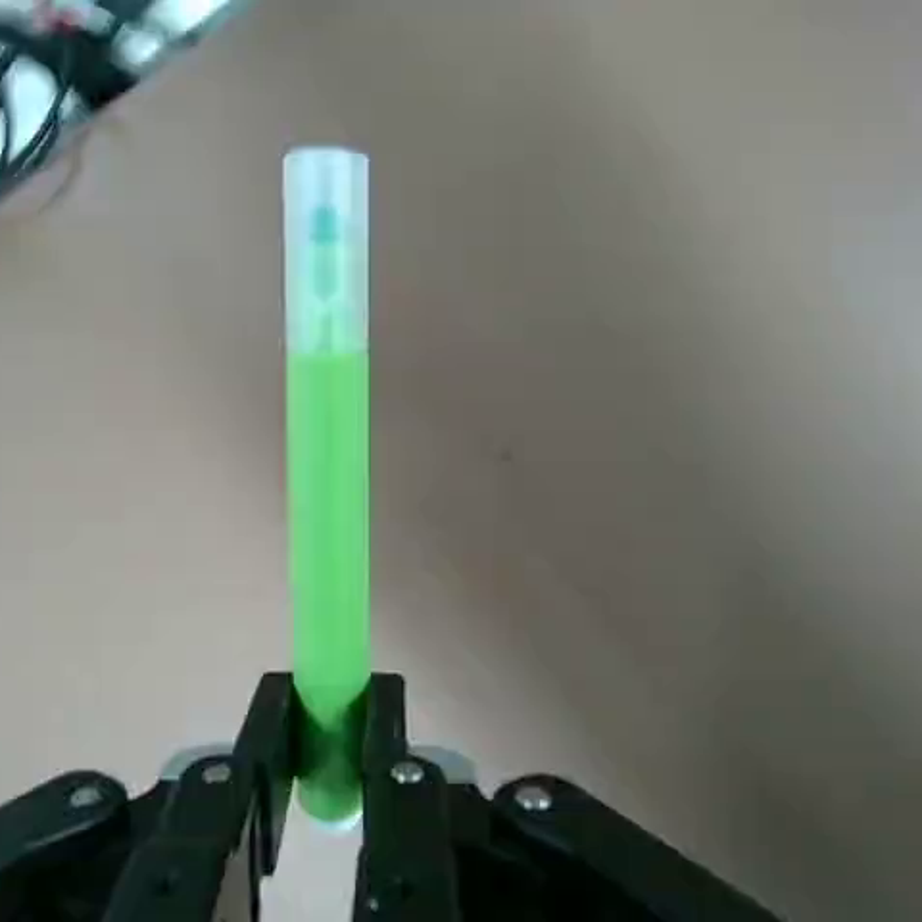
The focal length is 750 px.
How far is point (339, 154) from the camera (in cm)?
12.4
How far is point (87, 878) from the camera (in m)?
0.098
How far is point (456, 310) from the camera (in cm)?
41.9
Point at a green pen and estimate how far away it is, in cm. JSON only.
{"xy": [325, 177], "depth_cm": 12.4}
